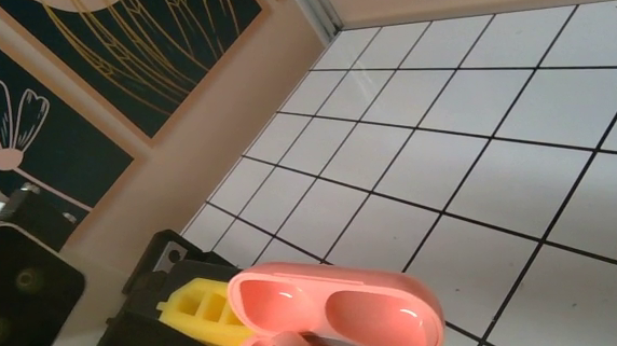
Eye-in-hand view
Operator: How much is the width of the lid at x=383, y=314 (centimeters)? Round it. Say it as you would aloud.
Robot: two centimetres
